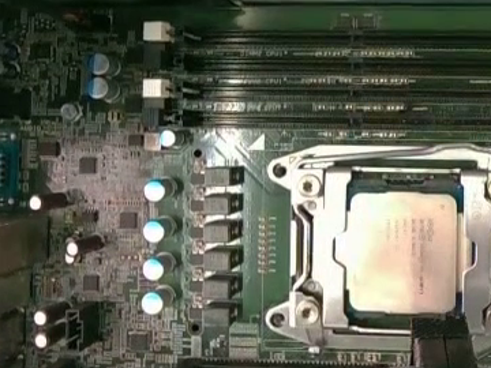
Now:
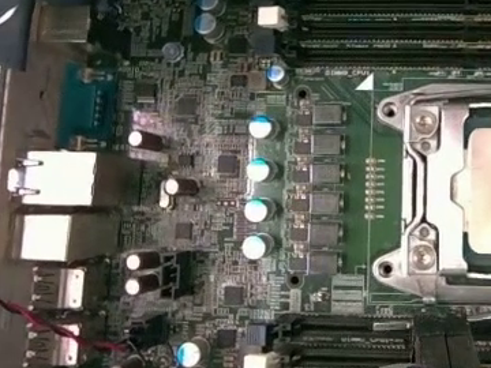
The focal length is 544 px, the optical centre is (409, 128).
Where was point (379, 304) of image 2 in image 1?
[273, 350]
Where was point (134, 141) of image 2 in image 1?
[34, 205]
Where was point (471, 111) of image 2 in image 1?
[354, 174]
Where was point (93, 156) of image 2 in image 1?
out of view
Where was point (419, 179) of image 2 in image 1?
[305, 239]
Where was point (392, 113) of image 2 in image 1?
[282, 174]
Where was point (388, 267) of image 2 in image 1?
[279, 318]
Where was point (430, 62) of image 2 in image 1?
[319, 122]
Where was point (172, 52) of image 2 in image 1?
[70, 112]
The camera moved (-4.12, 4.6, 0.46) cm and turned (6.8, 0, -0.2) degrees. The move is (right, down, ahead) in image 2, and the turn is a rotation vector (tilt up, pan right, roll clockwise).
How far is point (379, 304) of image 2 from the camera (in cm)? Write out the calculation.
In image 1: (273, 350)
Lens distortion: small
Without the rotation = (273, 350) rotated by (-6.8, 0, 0.2) degrees = (264, 429)
Disparity in y = 429 − 304 = 125 px
Pixels from centre = 429 − 128 = 301 px
Depth = (focal length × move down − pixels from centre × move ahead) / disparity = (544 × 4.6 − 301 × 0.46) / 125 = (2502.4 − 138.46) / 125 = 2363.94 / 125 = 18.9 cm
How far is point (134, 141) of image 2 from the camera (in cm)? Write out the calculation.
In image 1: (34, 205)
Lens distortion: too large to triangulate
Depth by eye ≈ 18.5 cm
